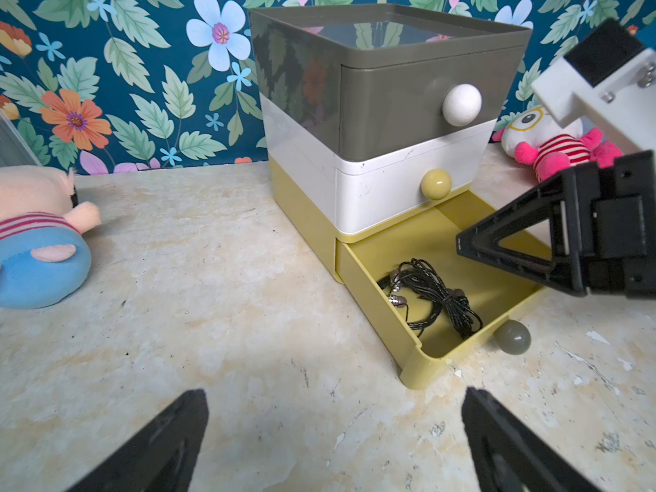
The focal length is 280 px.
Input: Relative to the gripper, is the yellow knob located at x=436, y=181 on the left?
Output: No
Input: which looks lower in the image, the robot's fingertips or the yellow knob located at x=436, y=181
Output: The robot's fingertips
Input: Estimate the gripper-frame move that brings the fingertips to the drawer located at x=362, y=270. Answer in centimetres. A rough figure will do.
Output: Right by 2 centimetres; down by 5 centimetres; forward by 16 centimetres
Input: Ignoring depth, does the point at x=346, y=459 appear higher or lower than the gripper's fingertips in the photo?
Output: Lower
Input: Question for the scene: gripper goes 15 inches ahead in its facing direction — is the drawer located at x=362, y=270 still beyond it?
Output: No
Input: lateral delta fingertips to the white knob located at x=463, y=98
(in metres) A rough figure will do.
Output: Right by 0.09 metres
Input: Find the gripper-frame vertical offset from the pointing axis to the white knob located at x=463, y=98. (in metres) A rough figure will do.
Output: Up by 0.09 metres
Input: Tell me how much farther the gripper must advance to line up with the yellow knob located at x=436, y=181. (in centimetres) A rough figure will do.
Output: 20 centimetres
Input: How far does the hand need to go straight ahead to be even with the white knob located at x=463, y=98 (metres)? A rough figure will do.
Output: 0.17 metres
